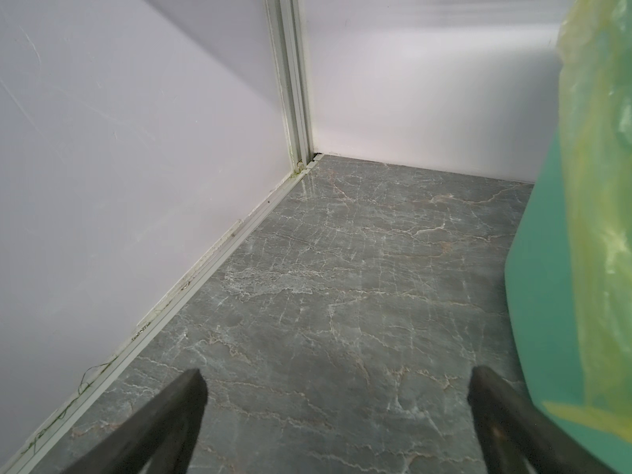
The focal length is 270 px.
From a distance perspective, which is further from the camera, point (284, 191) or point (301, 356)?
point (284, 191)

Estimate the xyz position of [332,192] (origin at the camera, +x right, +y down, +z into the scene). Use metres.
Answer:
(0.025, -0.060, 0.382)

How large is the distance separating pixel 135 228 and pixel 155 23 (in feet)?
0.608

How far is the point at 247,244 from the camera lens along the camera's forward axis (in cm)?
32.1

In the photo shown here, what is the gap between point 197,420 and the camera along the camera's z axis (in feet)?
0.301

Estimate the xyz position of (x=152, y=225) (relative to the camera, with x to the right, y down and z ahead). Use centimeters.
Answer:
(-17.4, -1.2, 29.6)

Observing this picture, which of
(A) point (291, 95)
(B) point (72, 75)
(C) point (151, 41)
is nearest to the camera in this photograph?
(B) point (72, 75)

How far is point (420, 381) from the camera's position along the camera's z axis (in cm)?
18.9

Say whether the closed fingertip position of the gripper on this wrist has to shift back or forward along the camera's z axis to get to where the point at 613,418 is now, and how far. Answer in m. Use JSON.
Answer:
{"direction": "back", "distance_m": 0.018}

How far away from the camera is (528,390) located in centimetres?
17.5

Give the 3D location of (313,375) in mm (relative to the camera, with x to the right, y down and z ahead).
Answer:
(-1, 97, 202)

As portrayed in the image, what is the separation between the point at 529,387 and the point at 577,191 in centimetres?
13.4

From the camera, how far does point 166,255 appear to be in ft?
1.041

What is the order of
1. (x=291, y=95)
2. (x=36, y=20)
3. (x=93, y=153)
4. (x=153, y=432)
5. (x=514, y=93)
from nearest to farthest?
(x=153, y=432)
(x=36, y=20)
(x=93, y=153)
(x=514, y=93)
(x=291, y=95)

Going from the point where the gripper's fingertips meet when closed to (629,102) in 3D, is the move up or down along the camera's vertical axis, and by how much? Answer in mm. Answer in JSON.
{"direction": "up", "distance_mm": 94}

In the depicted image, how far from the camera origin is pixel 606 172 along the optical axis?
89mm

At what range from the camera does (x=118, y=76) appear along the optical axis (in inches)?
9.58

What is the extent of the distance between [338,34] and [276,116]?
0.470 feet

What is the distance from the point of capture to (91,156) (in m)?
0.239

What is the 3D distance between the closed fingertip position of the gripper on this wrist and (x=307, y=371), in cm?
12.0

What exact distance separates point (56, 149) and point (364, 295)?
0.276 metres

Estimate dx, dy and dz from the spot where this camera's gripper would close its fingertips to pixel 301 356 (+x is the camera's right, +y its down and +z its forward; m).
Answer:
(-0.015, 0.039, 0.120)

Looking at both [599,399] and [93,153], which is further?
[93,153]

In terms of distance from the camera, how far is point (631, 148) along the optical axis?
3.31 inches

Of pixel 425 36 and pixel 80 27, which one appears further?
pixel 425 36

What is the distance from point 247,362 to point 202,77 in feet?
0.958

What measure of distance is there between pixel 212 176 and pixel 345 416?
296mm
